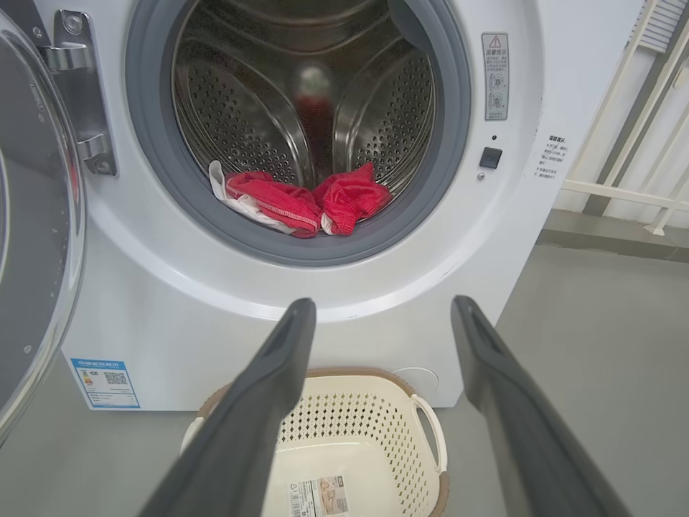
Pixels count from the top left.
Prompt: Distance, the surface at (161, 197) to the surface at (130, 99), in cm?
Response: 9.2 centimeters

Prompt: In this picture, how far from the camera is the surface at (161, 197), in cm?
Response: 38.0 centimeters

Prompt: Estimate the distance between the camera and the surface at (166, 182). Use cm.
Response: 37.3 centimeters

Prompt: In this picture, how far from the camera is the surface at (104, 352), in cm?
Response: 46.8 centimeters

